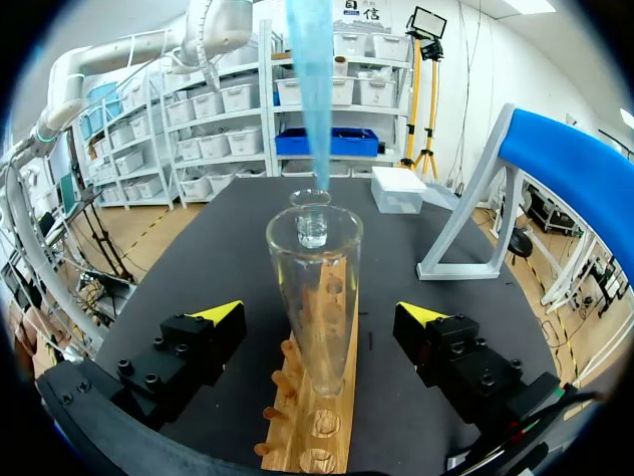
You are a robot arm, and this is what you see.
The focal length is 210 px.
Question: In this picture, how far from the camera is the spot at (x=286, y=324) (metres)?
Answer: Roughly 0.246 m

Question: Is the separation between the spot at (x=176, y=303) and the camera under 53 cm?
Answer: Yes

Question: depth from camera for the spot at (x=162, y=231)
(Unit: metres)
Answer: Roughly 1.788 m

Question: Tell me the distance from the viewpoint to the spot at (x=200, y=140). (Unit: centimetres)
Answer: Roughly 165.3 cm

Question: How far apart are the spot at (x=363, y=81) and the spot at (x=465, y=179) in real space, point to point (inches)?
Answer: Roughly 70.8 in

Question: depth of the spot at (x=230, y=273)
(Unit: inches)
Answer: Roughly 12.5 in

